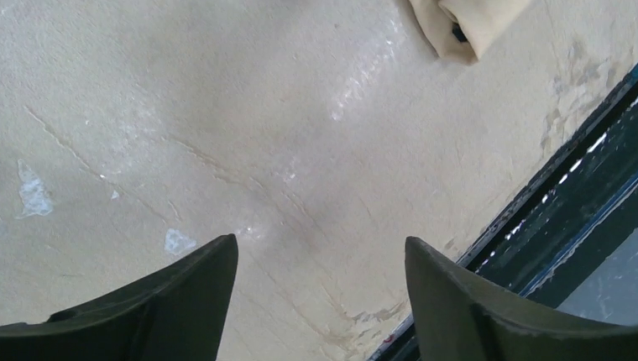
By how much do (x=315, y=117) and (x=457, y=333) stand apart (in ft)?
0.478

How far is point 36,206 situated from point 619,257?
1.449 ft

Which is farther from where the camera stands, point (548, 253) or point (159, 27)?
point (548, 253)

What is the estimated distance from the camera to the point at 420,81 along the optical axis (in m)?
0.213

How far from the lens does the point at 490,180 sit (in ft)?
0.837

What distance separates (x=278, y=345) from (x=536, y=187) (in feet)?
0.746

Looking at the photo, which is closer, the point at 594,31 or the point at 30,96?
the point at 30,96

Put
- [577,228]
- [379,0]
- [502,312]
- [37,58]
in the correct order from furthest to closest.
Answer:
[577,228]
[379,0]
[37,58]
[502,312]

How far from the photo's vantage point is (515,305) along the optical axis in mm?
77

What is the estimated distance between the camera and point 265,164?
20.8 centimetres

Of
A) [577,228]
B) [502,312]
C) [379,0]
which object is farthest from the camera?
[577,228]

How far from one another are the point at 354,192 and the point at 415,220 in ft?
0.177

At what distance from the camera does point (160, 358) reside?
3.36 inches

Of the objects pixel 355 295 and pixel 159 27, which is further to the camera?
pixel 355 295

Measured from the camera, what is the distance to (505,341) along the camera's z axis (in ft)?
0.194

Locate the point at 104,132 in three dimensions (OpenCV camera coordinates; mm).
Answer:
(-104, -24, 181)

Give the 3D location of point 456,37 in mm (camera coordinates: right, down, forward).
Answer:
(80, -83, 207)

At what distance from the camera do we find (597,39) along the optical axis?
9.21 inches

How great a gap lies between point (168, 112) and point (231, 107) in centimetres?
3.1

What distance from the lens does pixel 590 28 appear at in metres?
0.229

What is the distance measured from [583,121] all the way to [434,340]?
0.797 feet

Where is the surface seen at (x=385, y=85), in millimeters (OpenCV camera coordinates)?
(39, -55, 208)

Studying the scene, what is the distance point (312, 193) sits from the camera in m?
0.223
